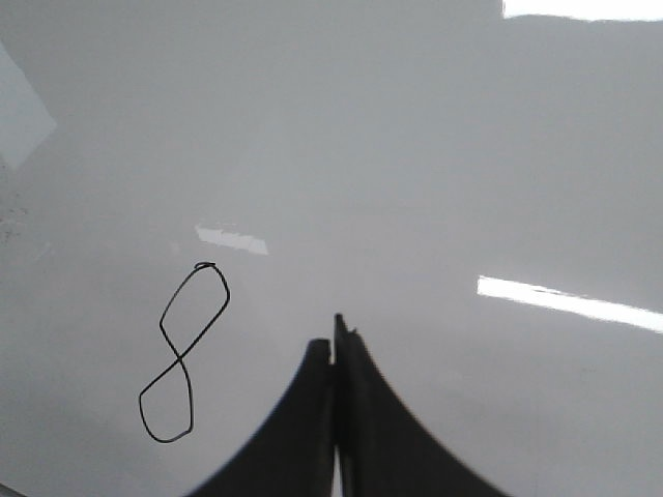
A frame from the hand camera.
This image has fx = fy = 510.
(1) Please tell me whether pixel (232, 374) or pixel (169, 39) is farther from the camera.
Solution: pixel (169, 39)
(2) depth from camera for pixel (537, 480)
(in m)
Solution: 0.355
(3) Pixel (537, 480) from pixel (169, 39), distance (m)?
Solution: 0.509
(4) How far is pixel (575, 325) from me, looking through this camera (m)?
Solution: 0.362
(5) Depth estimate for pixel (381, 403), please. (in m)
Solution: 0.084
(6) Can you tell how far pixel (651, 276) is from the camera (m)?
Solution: 0.351
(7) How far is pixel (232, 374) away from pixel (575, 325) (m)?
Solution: 0.279
